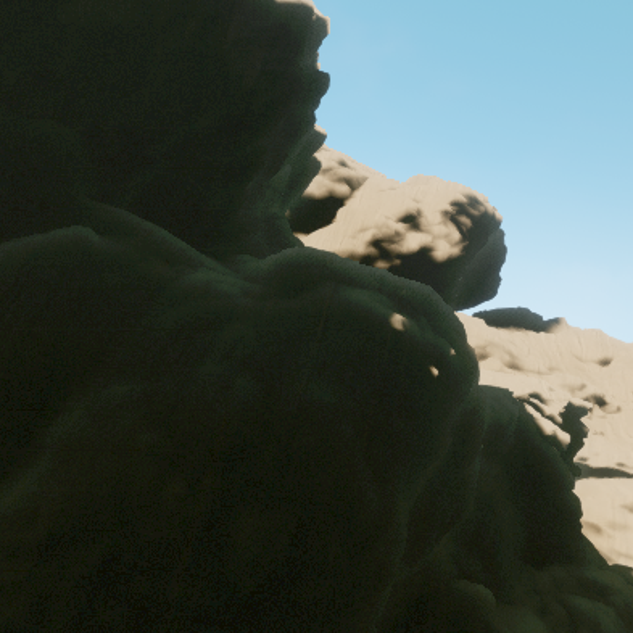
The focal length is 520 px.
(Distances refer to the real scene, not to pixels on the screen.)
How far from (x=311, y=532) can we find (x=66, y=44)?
82.2ft

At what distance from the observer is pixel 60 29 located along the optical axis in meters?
24.3

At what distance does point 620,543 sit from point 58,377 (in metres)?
54.6

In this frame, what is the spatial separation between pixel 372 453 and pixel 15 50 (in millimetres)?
23462

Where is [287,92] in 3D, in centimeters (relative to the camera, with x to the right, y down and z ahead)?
(-189, -1449, 3221)

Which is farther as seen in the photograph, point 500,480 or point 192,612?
point 500,480

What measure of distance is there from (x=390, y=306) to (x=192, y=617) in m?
12.2

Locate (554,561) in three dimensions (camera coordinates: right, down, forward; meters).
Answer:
(14.46, 14.72, 32.47)

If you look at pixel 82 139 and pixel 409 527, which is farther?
pixel 82 139

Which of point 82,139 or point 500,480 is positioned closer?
point 82,139

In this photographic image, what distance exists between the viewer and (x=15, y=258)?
19937 millimetres

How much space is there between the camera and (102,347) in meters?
18.8

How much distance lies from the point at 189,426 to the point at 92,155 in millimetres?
17094

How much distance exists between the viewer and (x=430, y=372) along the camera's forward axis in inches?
710

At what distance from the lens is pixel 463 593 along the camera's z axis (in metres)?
23.4

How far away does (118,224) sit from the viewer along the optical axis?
2390cm

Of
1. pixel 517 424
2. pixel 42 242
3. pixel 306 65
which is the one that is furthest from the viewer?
pixel 306 65

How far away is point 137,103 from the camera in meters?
27.1

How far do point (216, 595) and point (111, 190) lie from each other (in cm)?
2095

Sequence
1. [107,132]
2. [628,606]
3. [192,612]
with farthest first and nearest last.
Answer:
[628,606]
[107,132]
[192,612]

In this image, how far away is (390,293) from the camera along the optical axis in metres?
22.5

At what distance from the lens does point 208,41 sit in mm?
27805

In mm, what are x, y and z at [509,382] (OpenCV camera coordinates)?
(15535, 5147, 42004)
